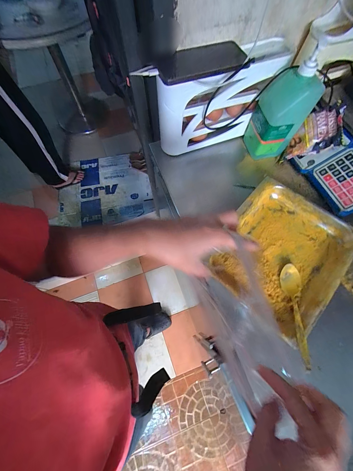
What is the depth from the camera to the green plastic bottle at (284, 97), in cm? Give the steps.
Opposite edges: (326, 37), (247, 151)
Physical size across the line of sight ≈ 30.3 cm
Apparent size = √((326 - 247)² + (151 - 37)²) = 139 px
Focal length ≈ 200 px
Distance = focal length × physical size / apparent size = 200 × 30.3 / 139 = 43.6 cm
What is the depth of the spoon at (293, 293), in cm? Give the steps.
Opposite edges: (286, 263), (308, 369)
Physical size across the line of sight ≈ 20.4 cm
Apparent size = √((308 - 286)² + (369 - 263)²) = 108 px
Distance = focal length × physical size / apparent size = 200 × 20.4 / 108 = 37.8 cm
